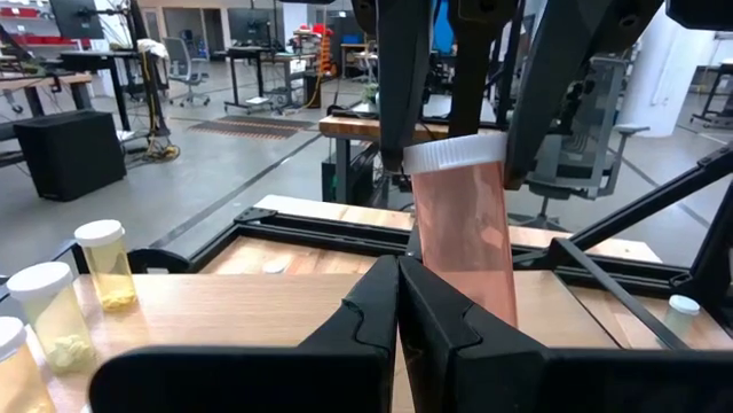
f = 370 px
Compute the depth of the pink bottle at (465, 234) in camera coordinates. 14 cm
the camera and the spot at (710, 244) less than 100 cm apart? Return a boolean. true
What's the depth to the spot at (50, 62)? 311 cm
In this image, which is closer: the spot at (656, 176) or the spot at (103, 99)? the spot at (656, 176)
